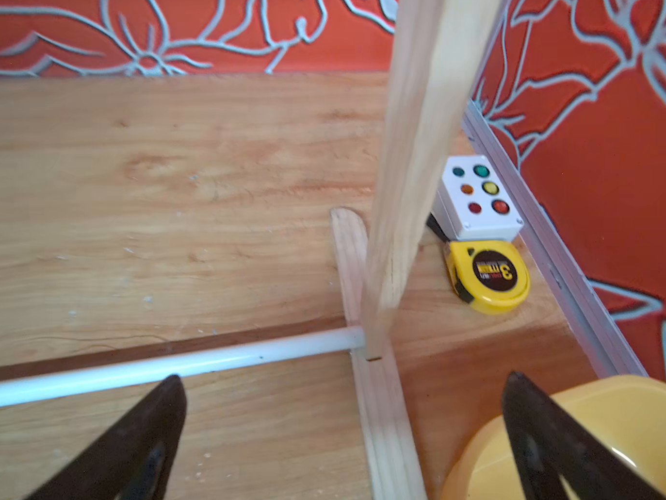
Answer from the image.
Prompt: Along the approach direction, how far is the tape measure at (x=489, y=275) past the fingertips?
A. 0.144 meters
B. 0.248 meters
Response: A.

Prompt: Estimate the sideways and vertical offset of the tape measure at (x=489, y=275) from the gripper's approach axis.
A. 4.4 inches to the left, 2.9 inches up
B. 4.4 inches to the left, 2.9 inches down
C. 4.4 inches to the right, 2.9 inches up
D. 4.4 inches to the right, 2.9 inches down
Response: D.

